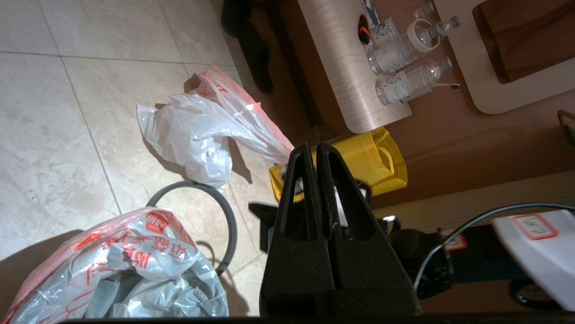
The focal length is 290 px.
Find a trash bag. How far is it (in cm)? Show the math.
Location: (212, 114)
Endpoints: (175, 162), (254, 101)
Size in the image = sqrt((254 - 175)^2 + (162 - 101)^2) = 100 px
Real size: about 23.8 cm
Distance from the camera = focal length * real size / size in the image = 290 * 23.8 / 100 = 69.0 cm
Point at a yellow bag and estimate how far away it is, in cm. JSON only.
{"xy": [370, 152], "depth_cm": 76.9}
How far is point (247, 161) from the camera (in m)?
0.915
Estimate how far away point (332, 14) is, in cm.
75.4
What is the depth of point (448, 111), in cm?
95.9
